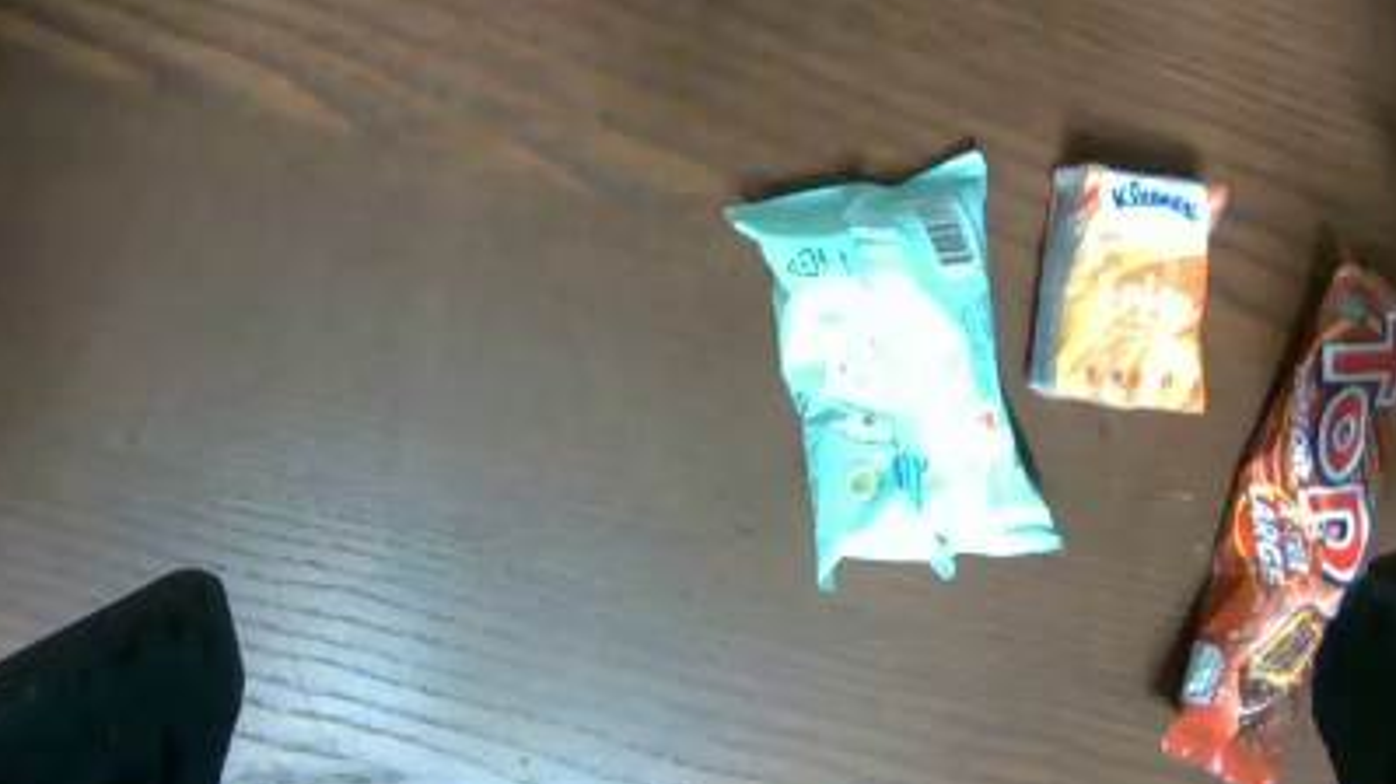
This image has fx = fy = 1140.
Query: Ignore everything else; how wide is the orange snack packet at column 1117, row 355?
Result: 49 millimeters.
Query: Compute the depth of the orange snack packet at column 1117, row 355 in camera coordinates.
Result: 348 millimeters.
